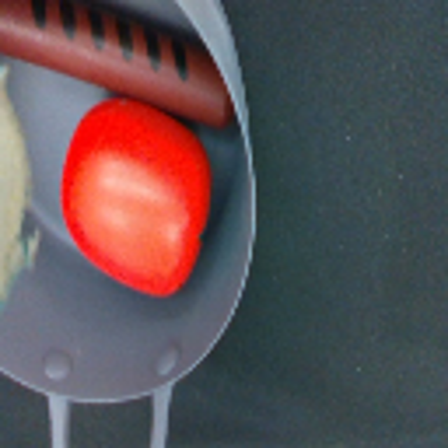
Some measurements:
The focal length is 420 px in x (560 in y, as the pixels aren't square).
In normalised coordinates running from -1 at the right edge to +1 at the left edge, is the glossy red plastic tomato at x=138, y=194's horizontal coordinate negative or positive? Positive
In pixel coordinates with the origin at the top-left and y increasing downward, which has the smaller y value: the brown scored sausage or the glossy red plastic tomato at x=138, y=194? The brown scored sausage
